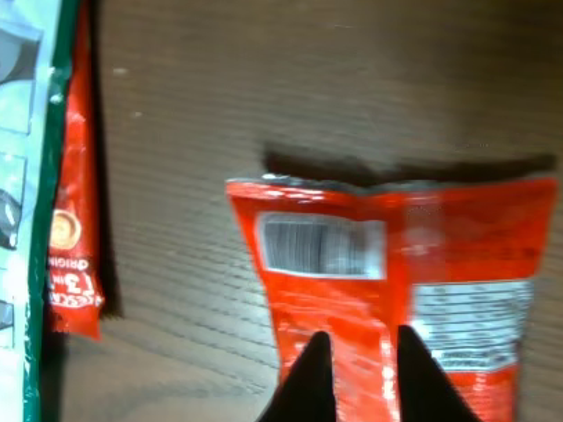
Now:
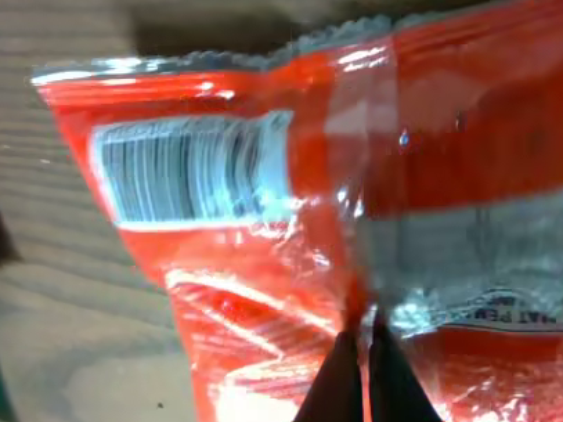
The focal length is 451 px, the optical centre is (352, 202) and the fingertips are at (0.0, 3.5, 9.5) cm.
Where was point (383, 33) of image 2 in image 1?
[435, 189]
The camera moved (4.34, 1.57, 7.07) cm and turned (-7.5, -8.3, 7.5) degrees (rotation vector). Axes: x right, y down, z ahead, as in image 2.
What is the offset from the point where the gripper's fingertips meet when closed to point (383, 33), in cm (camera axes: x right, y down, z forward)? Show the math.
Same point in image 1: (435, 189)
Lens distortion: small
Without the rotation = (435, 189) rotated by (7.5, 8.3, -7.5) degrees = (500, 112)
Disparity in x = 500 - 383 = 117 px
Pixels from centre = 500 - 352 = 148 px
Depth = (focal length · move right - pixels from centre · move ahead) / disparity = (451 · 4.34 - 148 · 7.07) / 117 = (1957.34 - 1046.36) / 117 = 910.98 / 117 = 7.8 cm
Right of the camera = (x - centre x) · depth / focal length = (383 - 352) · 7.8 / 451 = 0.5 cm
Down from the camera = (y - centre y) · depth / focal length = (33 - 202) · 7.8 / 451 = -2.9 cm
Offset = (right, down, depth) - fingertips = (0.5, -2.9, 7.8) - (0.0, 3.5, 9.5) = (0.5, -6.4, -1.7) cm
Between the fingers? no
